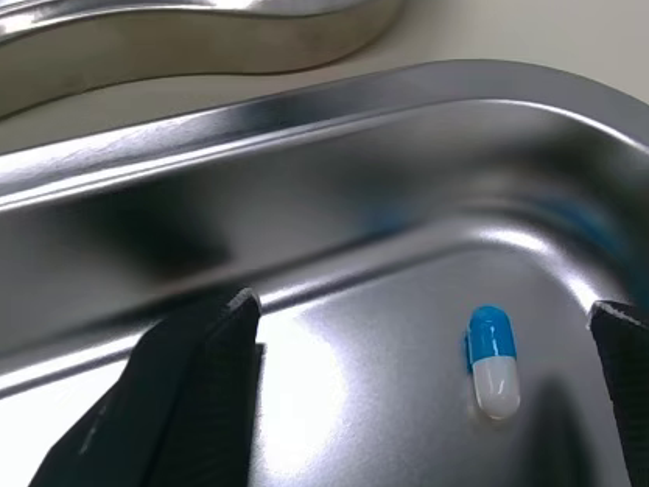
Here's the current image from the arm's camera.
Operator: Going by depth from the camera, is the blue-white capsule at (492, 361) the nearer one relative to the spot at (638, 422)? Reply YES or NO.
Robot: NO
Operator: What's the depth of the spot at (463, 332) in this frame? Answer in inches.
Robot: I'd say 4 in.
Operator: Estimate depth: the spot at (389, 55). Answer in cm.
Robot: Approximately 15 cm.
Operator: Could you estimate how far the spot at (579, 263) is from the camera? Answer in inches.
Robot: Depth: 5 in.
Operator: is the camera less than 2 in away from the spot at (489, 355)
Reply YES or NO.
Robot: NO
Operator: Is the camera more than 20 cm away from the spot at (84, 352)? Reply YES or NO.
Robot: NO
